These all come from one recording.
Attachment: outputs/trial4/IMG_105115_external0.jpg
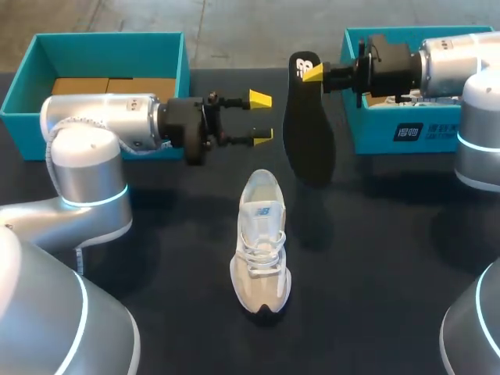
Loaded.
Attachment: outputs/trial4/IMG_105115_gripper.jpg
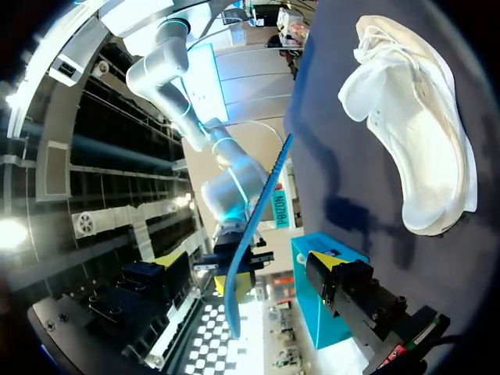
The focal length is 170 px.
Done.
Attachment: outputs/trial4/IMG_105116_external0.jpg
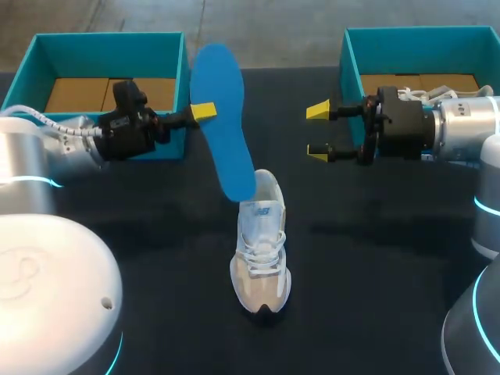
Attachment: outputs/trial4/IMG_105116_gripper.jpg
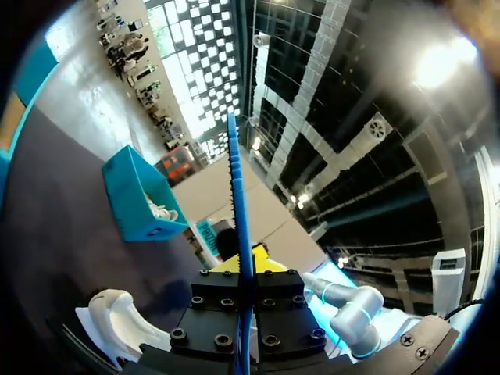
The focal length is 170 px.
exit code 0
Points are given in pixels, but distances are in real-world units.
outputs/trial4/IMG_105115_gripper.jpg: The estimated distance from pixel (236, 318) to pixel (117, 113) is 686 cm.
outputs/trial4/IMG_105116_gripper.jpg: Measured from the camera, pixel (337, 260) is 759 cm away.
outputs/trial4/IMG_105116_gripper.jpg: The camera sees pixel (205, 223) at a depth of 182 cm.
